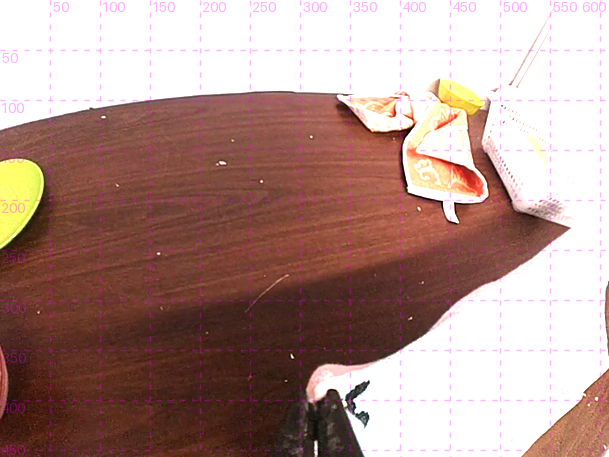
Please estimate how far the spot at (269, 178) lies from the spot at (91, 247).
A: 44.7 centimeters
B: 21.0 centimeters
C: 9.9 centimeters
B: 21.0 centimeters
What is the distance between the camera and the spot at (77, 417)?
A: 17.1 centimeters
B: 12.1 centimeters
A: 17.1 centimeters
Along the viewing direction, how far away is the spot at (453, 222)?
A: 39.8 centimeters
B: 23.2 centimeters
A: 39.8 centimeters
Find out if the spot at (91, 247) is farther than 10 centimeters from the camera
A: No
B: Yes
B: Yes
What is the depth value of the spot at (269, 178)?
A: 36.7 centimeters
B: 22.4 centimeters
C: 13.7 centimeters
A: 36.7 centimeters
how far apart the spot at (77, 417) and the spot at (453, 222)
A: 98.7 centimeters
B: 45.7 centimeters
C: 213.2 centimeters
B: 45.7 centimeters
